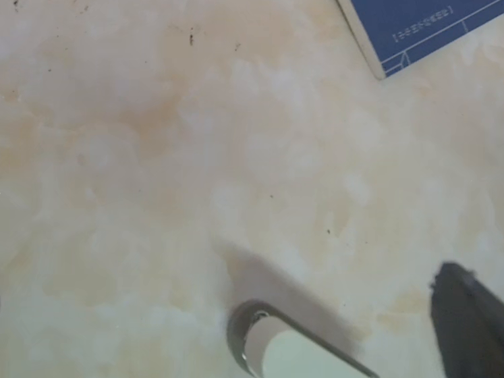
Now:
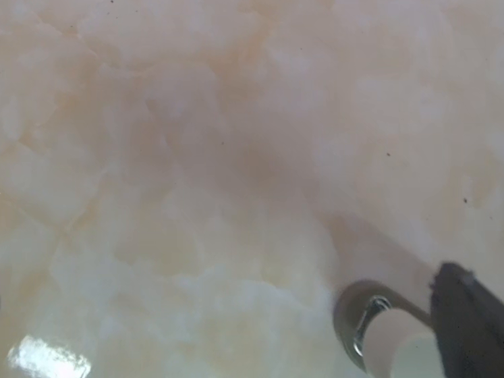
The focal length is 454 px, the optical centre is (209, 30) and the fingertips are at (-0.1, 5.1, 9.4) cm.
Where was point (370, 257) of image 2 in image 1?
[257, 280]
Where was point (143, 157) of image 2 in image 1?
[71, 204]
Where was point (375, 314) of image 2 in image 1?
[253, 324]
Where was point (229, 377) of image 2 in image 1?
out of view
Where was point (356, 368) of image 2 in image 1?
[244, 372]
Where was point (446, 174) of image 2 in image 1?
[315, 211]
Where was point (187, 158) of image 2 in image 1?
[109, 203]
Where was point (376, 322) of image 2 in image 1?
[253, 330]
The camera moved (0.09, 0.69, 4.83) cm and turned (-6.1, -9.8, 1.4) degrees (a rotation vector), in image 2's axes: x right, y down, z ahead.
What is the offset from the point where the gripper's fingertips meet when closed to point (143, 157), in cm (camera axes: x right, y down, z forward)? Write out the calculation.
Same point in image 1: (71, 204)
Lens distortion: small
Corrected for the turn = (71, 204) rotated by (6.1, 9.8, -1.4) degrees = (159, 148)
Parallax in x = 159 - 143 = 16 px
Pixels from centre = 159 - 209 = -50 px
Depth = (focal length · move right - pixels from centre · move ahead) / parallax = (454 · 0.09 - (-50) · 4.83) / 16 = (40.86 - (-241.5)) / 16 = 282.36 / 16 = 17.6 cm
Right of the camera ≈ -2.6 cm
Down from the camera ≈ 4.6 cm
Offset = (right, down, depth) - fingertips = (-2.6, 4.6, 17.6) - (-0.1, 5.1, 9.4) = (-2.5, -0.5, 8.2) cm
If I closed now, would that point be between the fingertips? no
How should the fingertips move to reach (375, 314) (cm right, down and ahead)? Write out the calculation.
Same point in image 1: (253, 324)
Lens distortion: small, but non-square pixels can throw off triangulation
Depth ≈ 15.9 cm
Right of the camera ≈ 5.9 cm
Down from the camera ≈ 9.3 cm
Offset = (right, down, depth) - fingertips = (5.9, 9.3, 15.9) - (-0.1, 5.1, 9.4) = (6.0, 4.2, 6.5) cm
If I closed now, would that point be between the fingertips? no
